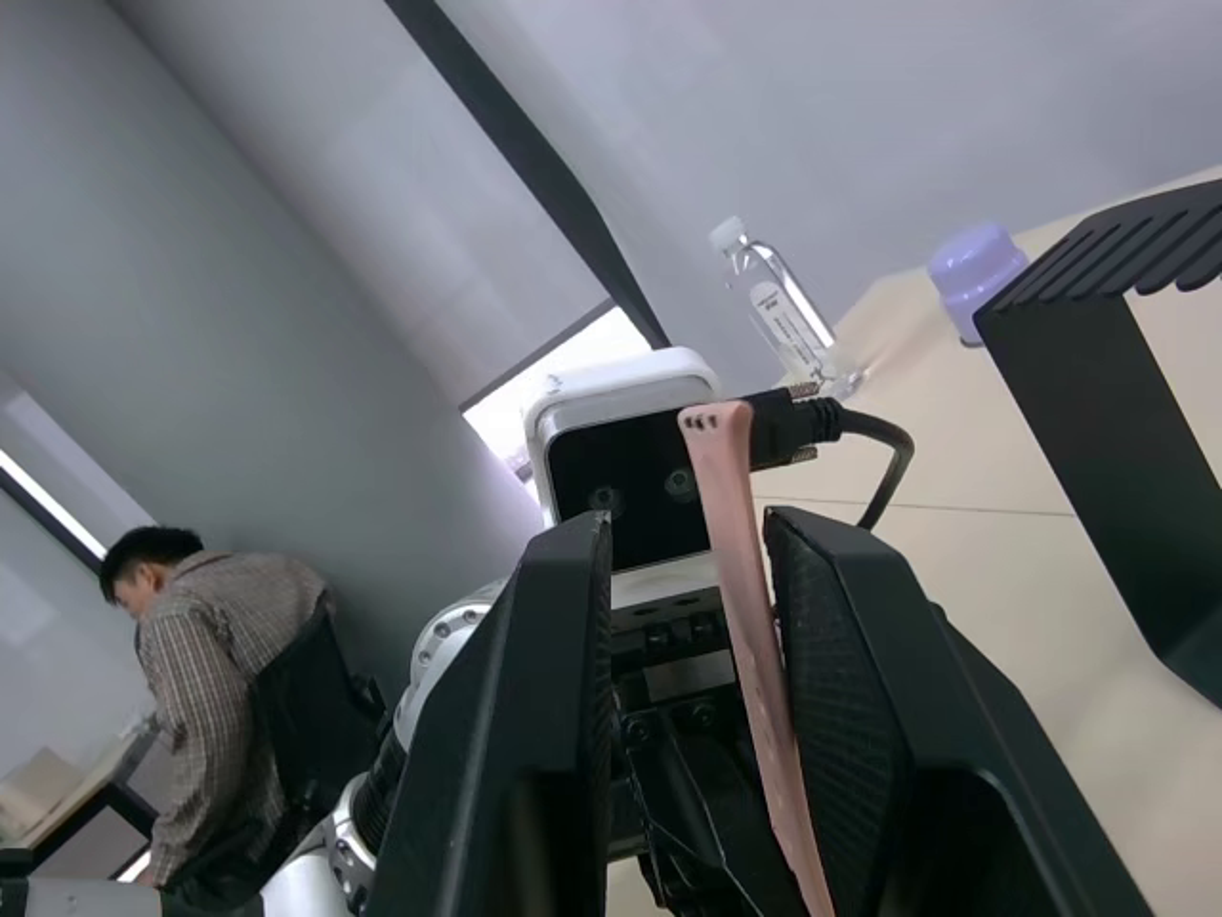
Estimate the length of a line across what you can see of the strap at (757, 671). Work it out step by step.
Physical size ~ 5.9 cm
Edge pixels: (713, 403), (789, 865)
Size in the image = sqrt((789 - 713)**2 + (865 - 403)**2) = 468 px
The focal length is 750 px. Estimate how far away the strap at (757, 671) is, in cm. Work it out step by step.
Depth = focal length * physical size / size in the image = 750 * 5.9 / 468 = 9.5 cm
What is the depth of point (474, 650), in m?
0.069
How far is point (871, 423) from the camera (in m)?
0.204
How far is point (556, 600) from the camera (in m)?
0.071
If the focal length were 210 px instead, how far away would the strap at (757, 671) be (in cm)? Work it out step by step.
Depth = focal length * physical size / size in the image = 210 * 5.9 / 468 = 2.6 cm
